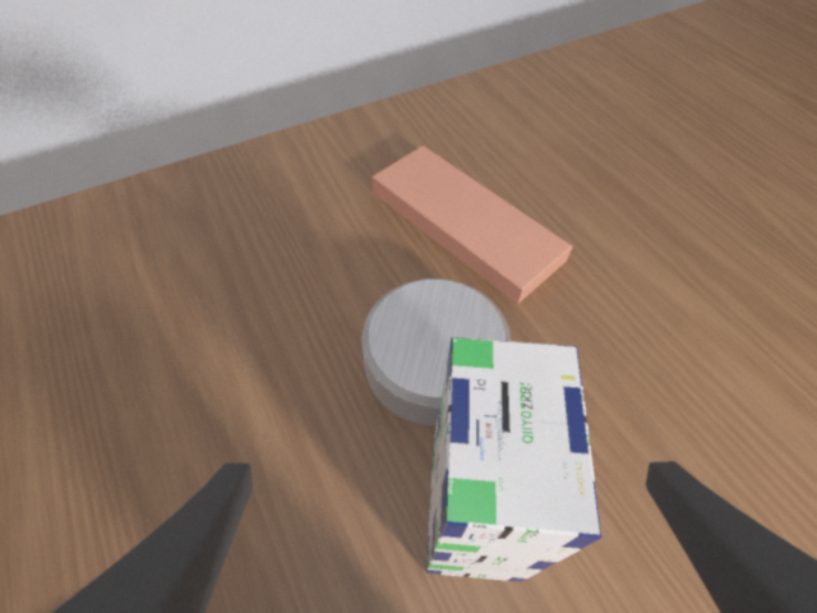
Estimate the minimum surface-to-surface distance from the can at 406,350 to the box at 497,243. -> 3 cm
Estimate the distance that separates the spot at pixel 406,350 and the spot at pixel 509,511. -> 13 cm
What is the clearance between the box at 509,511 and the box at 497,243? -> 10 cm
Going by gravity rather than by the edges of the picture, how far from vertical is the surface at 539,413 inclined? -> 90°
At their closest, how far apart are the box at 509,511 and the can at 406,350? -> 1 cm
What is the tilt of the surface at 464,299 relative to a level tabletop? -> 0°
